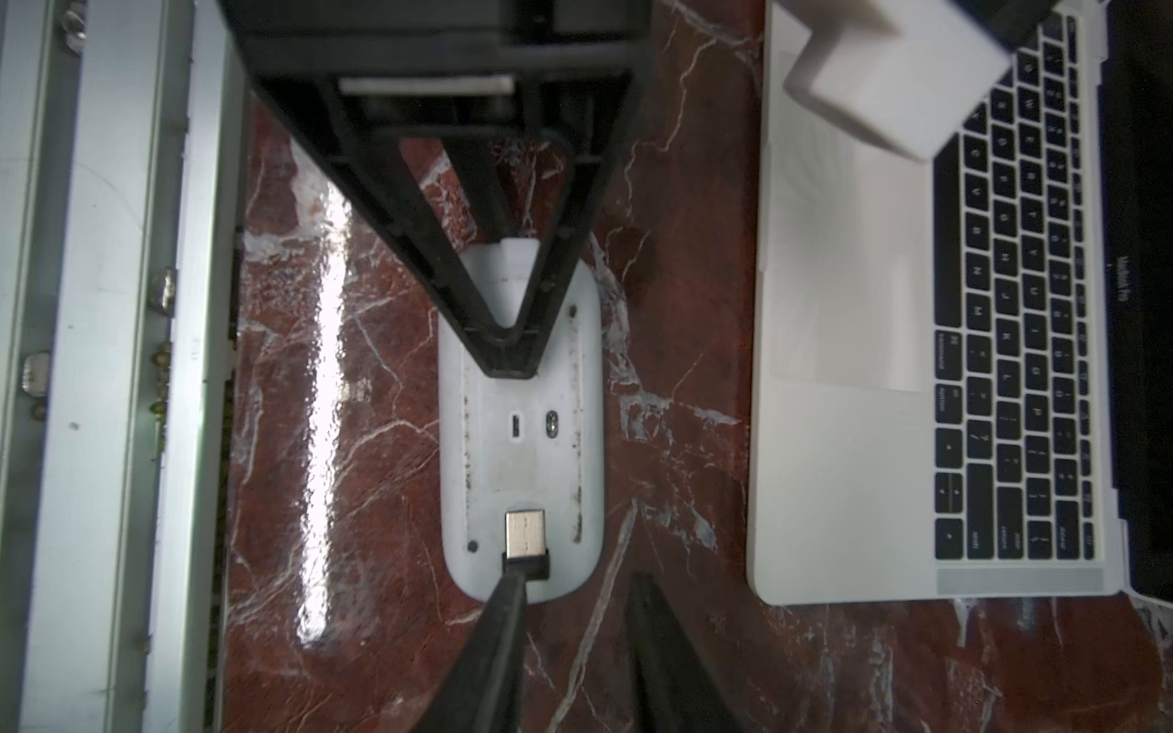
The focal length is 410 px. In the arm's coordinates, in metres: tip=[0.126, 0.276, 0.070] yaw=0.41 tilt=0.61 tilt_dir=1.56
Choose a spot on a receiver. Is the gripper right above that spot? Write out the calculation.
Receiver: pixel (514, 536)
Going straight down, the gripper lands at: (548, 543)
Error right in the image: about -0.010 m
Error up in the image: about 0.002 m
Image right, in the arm's axes = (cos(yaw), sin(yaw)) = (cos(0.41), sin(0.41)) = (0.917, 0.399)
Image up, in the arm's axes = (-sin(yaw), cos(yaw)) = (-0.399, 0.917)
Move = error right * image right + error up * image up = -0.010 * (0.917, 0.399) + 0.002 * (-0.399, 0.917) = (-0.010, -0.002) m
New position = tip + move = (0.126, 0.276) + (-0.010, -0.002) = (0.116, 0.274) m
Distance to move = sqrt((-0.010)^2 + (-0.002)^2) = 0.010 m
Lined up (within 0.02 m)? 0.010 < 0.02, so yes
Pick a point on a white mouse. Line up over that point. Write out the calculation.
White mouse: pixel (520, 432)
Going straight down, the gripper lands at: (548, 543)
Error right in the image: about -0.009 m
Error up in the image: about 0.032 m
Image right, in the arm's axes = (cos(yaw), sin(yaw)) = (cos(0.41), sin(0.41)) = (0.917, 0.399)
Image up, in the arm's axes = (-sin(yaw), cos(yaw)) = (-0.399, 0.917)
Move = error right * image right + error up * image up = -0.009 * (0.917, 0.399) + 0.032 * (-0.399, 0.917) = (-0.021, 0.026) m
New position = tip + move = (0.126, 0.276) + (-0.021, 0.026) = (0.105, 0.302) m
Distance to move = sqrt((-0.021)^2 + 0.026^2) = 0.033 m
Already lined up (within 0.02 m)? 0.033 >= 0.02, so no
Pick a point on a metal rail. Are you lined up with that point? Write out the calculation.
Metal rail: pixel (114, 380)
Going straight down, the gripper lands at: (548, 543)
Error right in the image: about -0.131 m
Error up in the image: about 0.046 m
Image right, in the arm's axes = (cos(yaw), sin(yaw)) = (cos(0.41), sin(0.41)) = (0.917, 0.399)
Image up, in the arm's axes = (-sin(yaw), cos(yaw)) = (-0.399, 0.917)
Move = error right * image right + error up * image up = -0.131 * (0.917, 0.399) + 0.046 * (-0.399, 0.917) = (-0.138, -0.010) m
New position = tip + move = (0.126, 0.276) + (-0.138, -0.010) = (-0.012, 0.266) m
Distance to move = sqrt((-0.138)^2 + (-0.010)^2) = 0.138 m
Lined up (within 0.02 m)? 0.138 >= 0.02, so no
